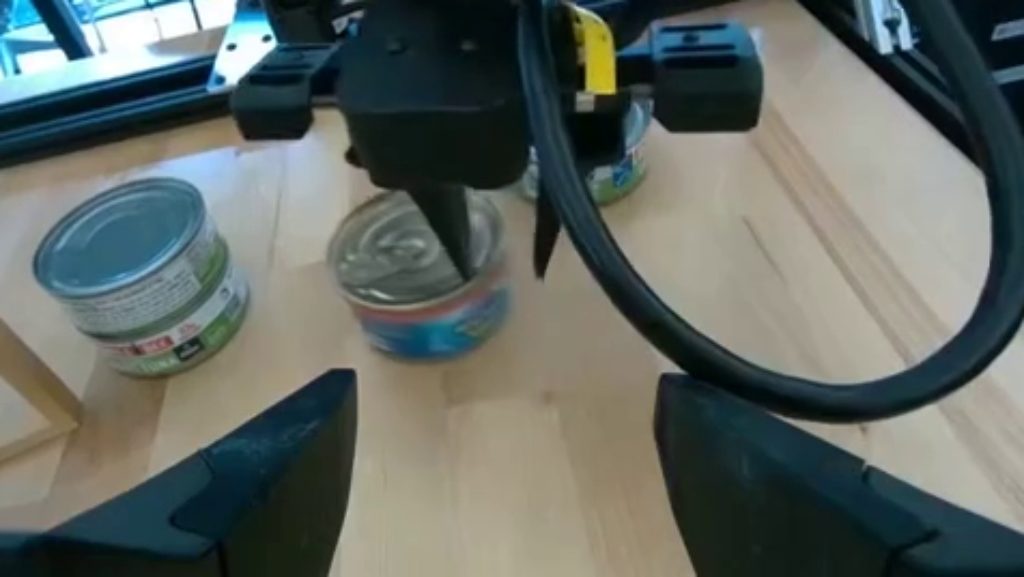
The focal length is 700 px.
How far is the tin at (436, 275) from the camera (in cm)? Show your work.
True size ≈ 7.7 cm
Endpoints: (336, 275), (506, 275)
Apparent size = 506 - 336 = 170 px
Depth = focal length * true size / apparent size = 700 * 7.7 / 170 = 31.7 cm
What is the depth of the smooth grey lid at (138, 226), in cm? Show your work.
True size ≈ 8.3 cm
Endpoints: (38, 277), (199, 196)
Apparent size = sqrt((199 - 38)^2 + (277 - 196)^2) = 180 px
Depth = focal length * true size / apparent size = 700 * 8.3 / 180 = 32.3 cm
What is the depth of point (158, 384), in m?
0.35
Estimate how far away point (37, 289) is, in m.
0.43
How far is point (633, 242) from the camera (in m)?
0.35
